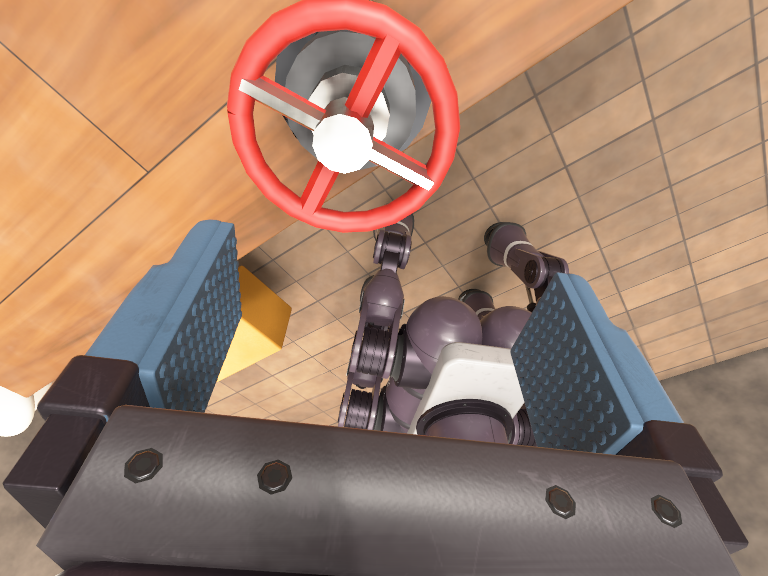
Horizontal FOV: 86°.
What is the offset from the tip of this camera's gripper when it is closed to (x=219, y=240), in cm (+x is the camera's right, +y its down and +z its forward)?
(-4.5, -1.5, -2.5)

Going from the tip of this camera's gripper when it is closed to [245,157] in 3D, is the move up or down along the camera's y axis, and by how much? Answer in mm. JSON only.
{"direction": "up", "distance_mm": 67}

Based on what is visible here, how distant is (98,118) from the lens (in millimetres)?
266

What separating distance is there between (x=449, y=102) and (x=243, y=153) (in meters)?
0.101

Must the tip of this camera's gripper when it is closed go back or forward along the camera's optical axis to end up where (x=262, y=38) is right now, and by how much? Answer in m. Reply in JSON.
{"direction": "forward", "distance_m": 0.038}

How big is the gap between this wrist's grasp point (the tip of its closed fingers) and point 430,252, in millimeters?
1180

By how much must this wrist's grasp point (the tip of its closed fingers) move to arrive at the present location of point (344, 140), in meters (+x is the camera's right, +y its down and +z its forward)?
(-0.020, -0.070, 0.057)

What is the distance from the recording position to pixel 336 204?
1.186m

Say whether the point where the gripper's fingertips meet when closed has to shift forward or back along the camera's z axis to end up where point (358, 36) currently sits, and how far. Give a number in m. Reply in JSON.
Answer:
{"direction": "forward", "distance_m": 0.075}

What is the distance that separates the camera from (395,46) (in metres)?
0.170

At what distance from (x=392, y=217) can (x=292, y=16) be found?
101 mm

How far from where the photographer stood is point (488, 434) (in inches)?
29.69

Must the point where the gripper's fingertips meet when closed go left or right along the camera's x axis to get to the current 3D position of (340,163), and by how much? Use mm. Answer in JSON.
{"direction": "left", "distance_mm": 23}

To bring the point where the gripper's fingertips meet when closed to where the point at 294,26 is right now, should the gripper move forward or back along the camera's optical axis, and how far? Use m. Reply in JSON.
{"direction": "forward", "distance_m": 0.034}

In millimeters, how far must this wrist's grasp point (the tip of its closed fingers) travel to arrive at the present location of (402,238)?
793

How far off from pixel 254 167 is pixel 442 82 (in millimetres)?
99

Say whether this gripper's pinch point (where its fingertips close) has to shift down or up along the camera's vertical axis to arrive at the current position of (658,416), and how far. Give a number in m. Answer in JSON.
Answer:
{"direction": "down", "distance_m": 0.025}

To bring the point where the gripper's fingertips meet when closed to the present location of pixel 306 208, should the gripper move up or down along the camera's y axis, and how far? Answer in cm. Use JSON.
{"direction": "up", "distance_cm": 4.5}

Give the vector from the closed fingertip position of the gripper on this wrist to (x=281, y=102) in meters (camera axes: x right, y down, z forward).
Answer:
(-0.048, -0.086, 0.053)

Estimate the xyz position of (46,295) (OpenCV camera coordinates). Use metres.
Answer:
(-0.304, 0.007, 0.369)
